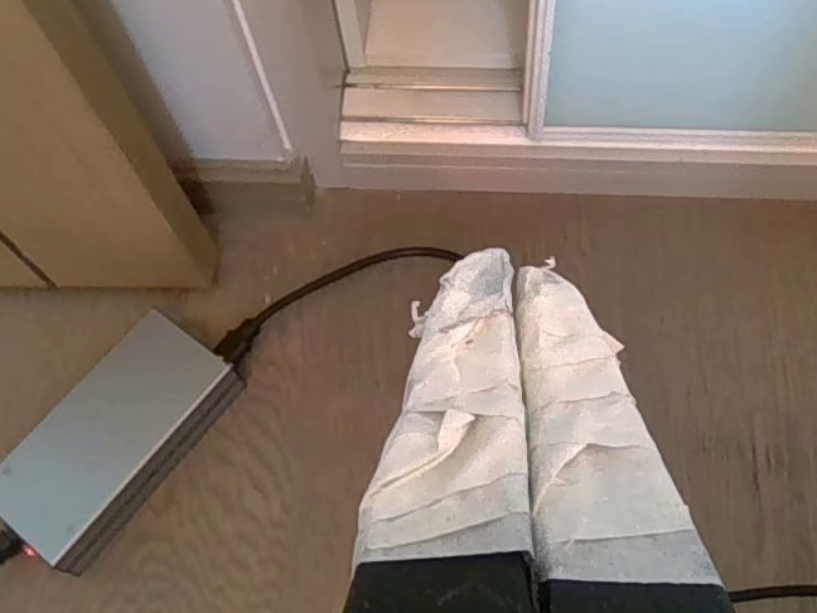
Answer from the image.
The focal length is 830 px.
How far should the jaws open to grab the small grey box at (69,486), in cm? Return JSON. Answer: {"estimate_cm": 10.8}
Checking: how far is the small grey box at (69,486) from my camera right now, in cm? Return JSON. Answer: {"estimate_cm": 67.2}
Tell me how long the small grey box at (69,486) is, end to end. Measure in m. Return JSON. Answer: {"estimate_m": 0.206}
